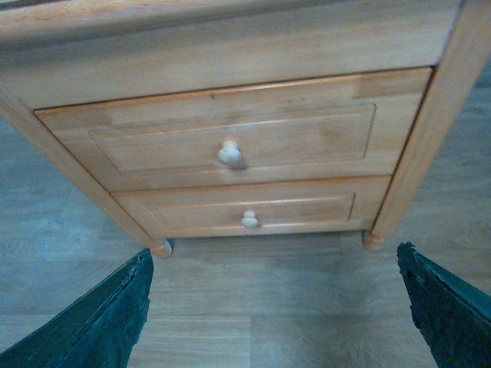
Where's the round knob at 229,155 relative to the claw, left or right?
left
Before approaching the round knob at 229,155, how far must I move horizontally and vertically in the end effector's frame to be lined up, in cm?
2.6 to the left / 5.8 down
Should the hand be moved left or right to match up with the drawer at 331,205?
right
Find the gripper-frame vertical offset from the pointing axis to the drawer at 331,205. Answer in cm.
16.0 down
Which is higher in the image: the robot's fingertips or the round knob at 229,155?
The round knob at 229,155.
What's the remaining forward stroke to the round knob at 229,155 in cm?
21.0
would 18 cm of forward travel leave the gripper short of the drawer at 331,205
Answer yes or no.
Yes.
